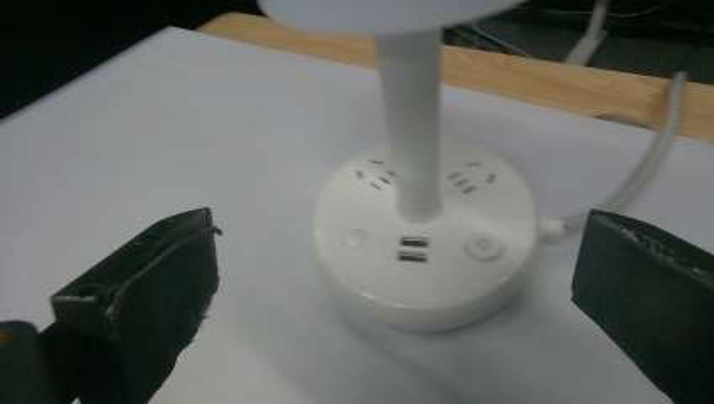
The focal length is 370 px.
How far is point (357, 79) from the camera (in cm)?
34.2
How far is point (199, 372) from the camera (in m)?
0.184
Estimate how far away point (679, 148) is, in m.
0.228
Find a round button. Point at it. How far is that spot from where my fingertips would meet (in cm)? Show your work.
Where the fingertips would meet: pixel (385, 223), depth ≈ 11.2 cm
Round button: pixel (484, 248), depth ≈ 17.0 cm
Forward = object depth − fingertip depth = 17.0 − 11.2 = 5.8 cm
Right of the fingertips ≈ 5.1 cm
Down from the fingertips ≈ 1.5 cm
Straight-line distance = √(forward² + right² + down²) = √(5.8² + 5.1² + 1.5²) = 7.9 cm
